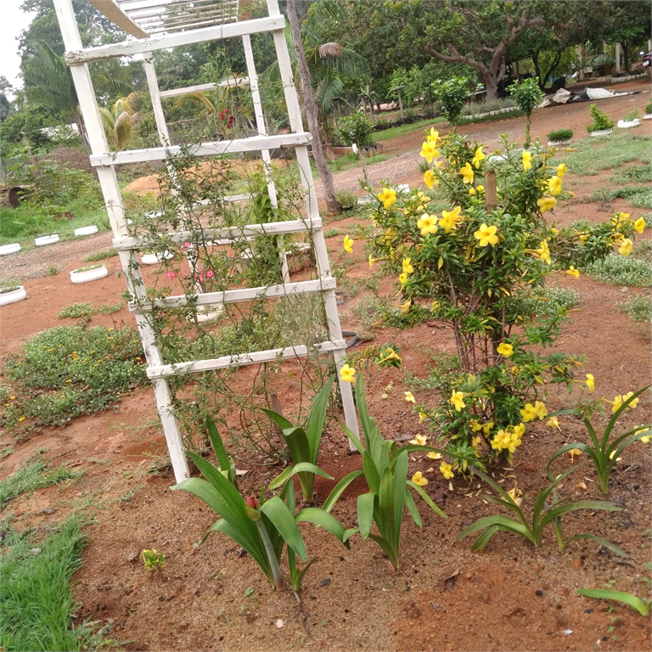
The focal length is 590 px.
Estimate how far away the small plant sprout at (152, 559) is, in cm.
232.0
